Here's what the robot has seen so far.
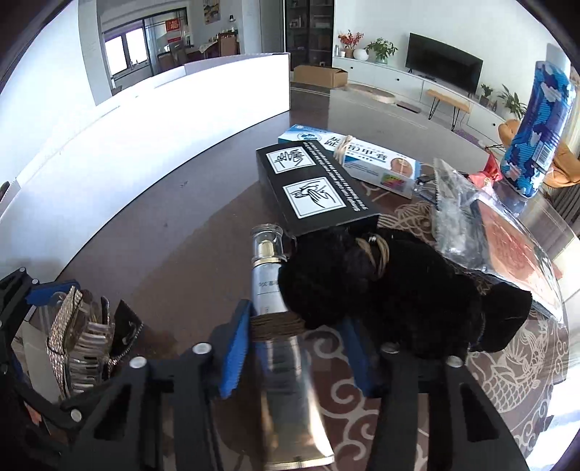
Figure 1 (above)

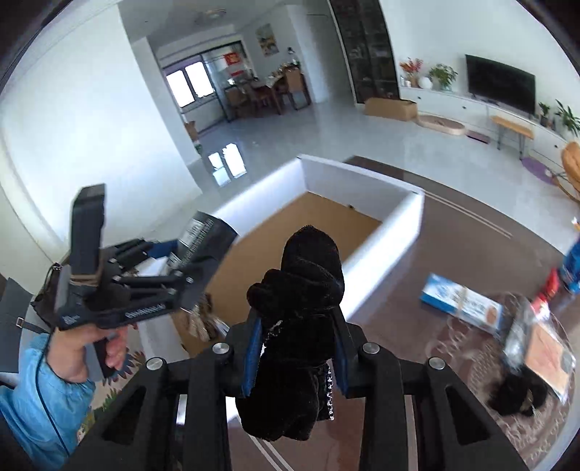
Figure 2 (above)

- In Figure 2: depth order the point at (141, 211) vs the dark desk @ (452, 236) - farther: the point at (141, 211)
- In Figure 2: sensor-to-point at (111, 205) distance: 1.71m
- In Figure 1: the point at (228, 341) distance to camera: 0.09m
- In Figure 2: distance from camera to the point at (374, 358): 0.08m
